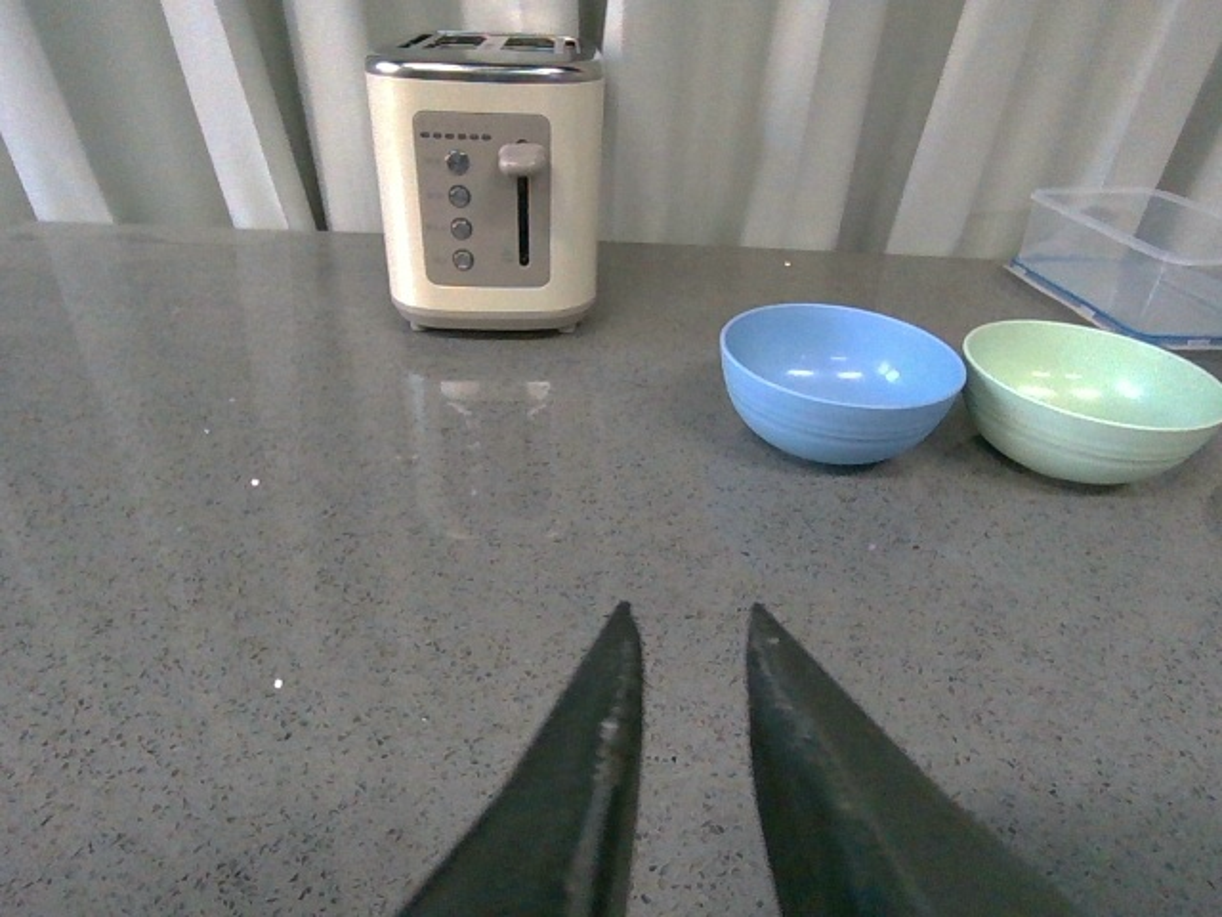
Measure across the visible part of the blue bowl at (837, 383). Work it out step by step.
Actual span ~ 12.8 cm
Edge pixels: (726, 383), (963, 383)
Span in pixels = 963 - 726 = 237 px
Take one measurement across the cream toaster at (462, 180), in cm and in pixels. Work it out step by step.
Actual span ~ 14.4 cm
Edge pixels: (379, 179), (598, 182)
Span in pixels = sqrt((598 - 379)**2 + (182 - 179)**2) = 219 px
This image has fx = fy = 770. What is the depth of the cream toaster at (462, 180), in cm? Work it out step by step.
Depth = focal length * actual span / span in pixels = 770 * 14.4 / 219 = 50.6 cm
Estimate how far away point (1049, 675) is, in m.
0.307
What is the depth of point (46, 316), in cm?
56.8
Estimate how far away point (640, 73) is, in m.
0.678
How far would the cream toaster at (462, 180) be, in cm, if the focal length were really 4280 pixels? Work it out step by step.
Depth = focal length * actual span / span in pixels = 4280 * 14.4 / 219 = 281.4 cm
